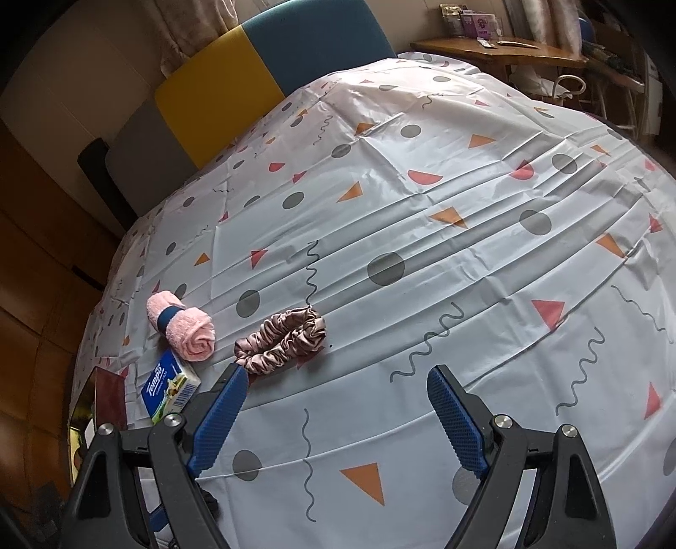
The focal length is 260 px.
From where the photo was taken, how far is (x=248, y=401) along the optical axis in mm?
196

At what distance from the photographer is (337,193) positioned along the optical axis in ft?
0.912

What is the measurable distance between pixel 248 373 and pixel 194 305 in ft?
0.450

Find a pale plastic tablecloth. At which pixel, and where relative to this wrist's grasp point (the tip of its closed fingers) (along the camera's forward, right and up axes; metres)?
(422, 220), offset (0.085, 0.076, 0.103)

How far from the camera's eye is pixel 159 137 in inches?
24.26

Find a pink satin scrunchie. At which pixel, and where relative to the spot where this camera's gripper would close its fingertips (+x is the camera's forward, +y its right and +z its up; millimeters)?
[280,340], offset (79, -47, -1)

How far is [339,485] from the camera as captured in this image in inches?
5.43

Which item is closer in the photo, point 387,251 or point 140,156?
point 387,251

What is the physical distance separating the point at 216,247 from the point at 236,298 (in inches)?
4.61

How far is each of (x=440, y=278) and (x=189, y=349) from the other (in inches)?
9.14

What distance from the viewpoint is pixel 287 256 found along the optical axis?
26.1 centimetres

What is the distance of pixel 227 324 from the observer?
0.814 feet

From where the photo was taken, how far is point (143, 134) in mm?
593

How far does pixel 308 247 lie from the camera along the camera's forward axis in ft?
0.831

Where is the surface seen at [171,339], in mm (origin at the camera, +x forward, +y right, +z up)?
(220, -164, -44)

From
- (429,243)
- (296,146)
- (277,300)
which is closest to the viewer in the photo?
(429,243)

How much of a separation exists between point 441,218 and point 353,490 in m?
0.222

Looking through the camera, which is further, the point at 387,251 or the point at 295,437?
the point at 387,251

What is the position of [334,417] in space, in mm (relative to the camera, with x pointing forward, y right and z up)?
(165, -1, -84)
